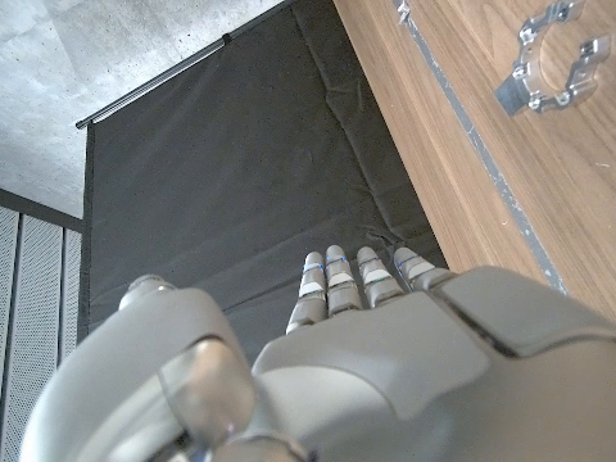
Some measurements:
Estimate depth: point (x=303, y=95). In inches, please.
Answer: That's 29.4 in.
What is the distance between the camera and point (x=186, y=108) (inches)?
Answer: Estimated at 33.9 in.
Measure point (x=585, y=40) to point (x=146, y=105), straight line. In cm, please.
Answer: Roughly 104.7 cm.
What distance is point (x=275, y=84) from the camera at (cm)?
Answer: The depth is 78.8 cm.
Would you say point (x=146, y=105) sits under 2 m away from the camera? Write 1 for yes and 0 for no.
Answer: 1
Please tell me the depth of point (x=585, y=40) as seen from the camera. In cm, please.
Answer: 16.8 cm from the camera.
